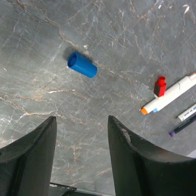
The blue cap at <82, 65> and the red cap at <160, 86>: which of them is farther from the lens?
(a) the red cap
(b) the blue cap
(a) the red cap
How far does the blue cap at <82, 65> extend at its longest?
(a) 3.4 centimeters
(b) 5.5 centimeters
(a) 3.4 centimeters
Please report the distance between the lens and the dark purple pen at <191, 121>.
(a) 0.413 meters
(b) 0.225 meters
(a) 0.413 meters
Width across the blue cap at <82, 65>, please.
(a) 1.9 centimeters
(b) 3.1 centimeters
(a) 1.9 centimeters
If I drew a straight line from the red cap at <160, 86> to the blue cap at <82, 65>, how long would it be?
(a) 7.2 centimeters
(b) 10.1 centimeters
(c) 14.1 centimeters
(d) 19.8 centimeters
(c) 14.1 centimeters
